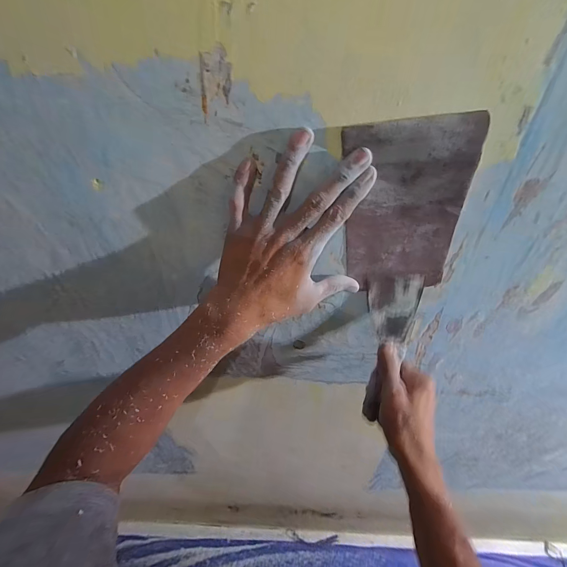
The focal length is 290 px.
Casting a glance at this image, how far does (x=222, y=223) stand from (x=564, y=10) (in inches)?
10.61

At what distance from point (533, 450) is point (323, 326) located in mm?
589

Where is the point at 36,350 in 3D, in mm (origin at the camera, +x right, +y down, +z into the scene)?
(-354, 96, 418)

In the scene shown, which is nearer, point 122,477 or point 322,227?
point 322,227

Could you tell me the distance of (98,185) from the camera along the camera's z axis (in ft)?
0.85

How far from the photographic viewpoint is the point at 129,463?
291mm

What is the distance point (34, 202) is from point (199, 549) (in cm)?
143.0

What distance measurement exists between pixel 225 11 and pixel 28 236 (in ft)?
0.91

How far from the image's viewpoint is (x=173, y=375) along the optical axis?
26.3cm

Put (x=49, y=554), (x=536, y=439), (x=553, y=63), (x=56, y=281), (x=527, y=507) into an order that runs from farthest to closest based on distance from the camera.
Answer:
(x=527, y=507), (x=536, y=439), (x=56, y=281), (x=49, y=554), (x=553, y=63)

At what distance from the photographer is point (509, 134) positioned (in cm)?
21.7

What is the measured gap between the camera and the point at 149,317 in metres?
0.37

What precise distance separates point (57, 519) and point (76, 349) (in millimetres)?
239

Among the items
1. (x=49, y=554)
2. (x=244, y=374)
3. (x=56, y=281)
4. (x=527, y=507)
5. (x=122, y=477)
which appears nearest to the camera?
(x=49, y=554)

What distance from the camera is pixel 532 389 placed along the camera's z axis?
43.9cm

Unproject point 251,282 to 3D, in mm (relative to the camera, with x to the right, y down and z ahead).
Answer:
(-29, -1, 259)

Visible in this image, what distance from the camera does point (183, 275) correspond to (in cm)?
32.6

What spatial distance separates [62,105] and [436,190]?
30.0 cm

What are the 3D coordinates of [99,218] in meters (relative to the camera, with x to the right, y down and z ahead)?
(-0.177, -0.062, 0.281)

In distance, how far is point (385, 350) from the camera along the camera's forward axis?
1.107 feet

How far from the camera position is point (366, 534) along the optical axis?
1148mm

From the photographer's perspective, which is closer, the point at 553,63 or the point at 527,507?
the point at 553,63

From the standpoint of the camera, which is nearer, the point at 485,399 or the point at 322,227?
the point at 322,227
